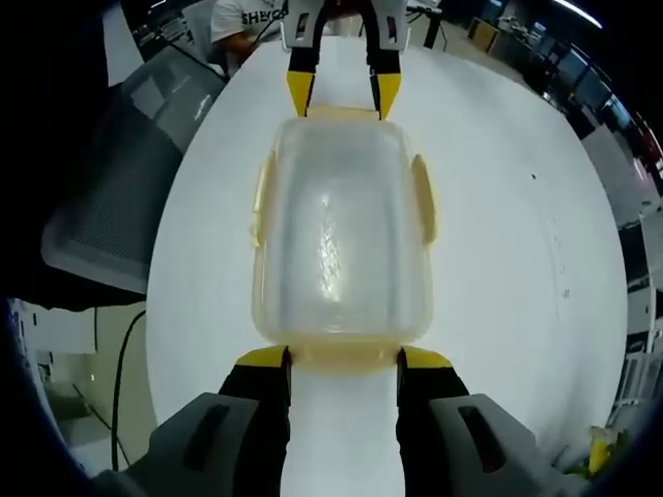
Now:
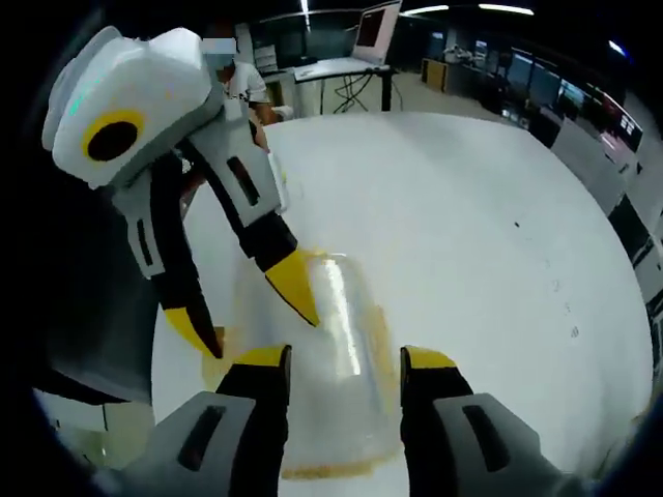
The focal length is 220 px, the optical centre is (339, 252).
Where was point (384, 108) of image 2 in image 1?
[427, 45]
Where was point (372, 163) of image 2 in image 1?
[411, 85]
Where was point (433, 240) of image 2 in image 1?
[459, 161]
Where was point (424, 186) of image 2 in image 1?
[457, 117]
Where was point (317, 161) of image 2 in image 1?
[358, 72]
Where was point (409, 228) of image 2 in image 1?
[439, 144]
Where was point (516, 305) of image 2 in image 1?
[522, 244]
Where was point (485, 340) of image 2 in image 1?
[492, 261]
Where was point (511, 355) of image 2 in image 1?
[511, 286]
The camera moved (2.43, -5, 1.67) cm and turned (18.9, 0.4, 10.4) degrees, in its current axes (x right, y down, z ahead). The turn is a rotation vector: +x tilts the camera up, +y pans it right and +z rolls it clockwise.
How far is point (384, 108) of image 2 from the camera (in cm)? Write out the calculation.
Same point in image 1: (427, 45)
Lens distortion: too large to triangulate
Estimated depth ~ 70.5 cm
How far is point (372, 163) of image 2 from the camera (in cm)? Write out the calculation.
Same point in image 1: (411, 85)
Lens distortion: too large to triangulate
Estimated depth ~ 38.7 cm
